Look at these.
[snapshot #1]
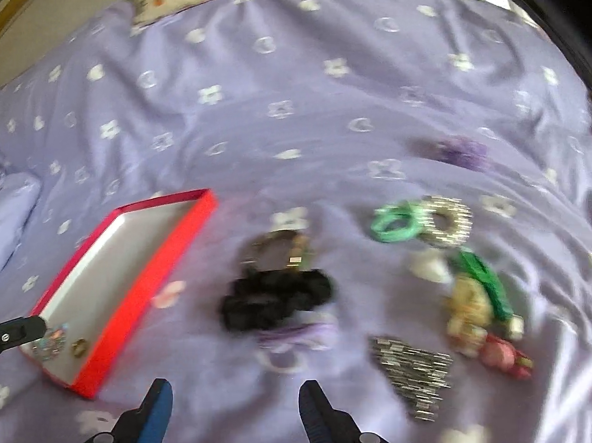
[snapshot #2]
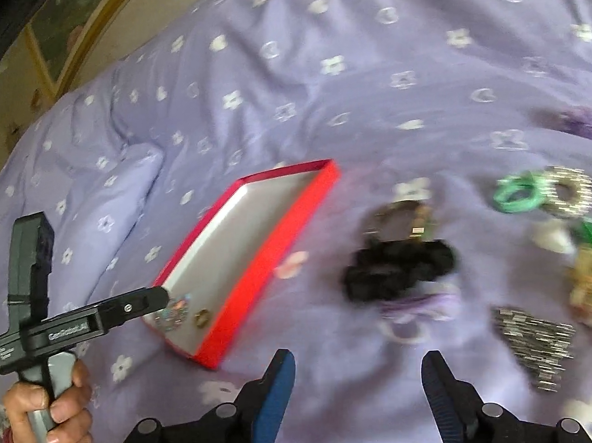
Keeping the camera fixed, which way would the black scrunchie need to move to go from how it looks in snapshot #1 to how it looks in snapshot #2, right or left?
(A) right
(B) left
(A)
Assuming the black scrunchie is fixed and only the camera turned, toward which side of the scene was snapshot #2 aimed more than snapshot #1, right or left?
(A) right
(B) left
(B)
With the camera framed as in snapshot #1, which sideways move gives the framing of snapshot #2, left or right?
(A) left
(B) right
(A)
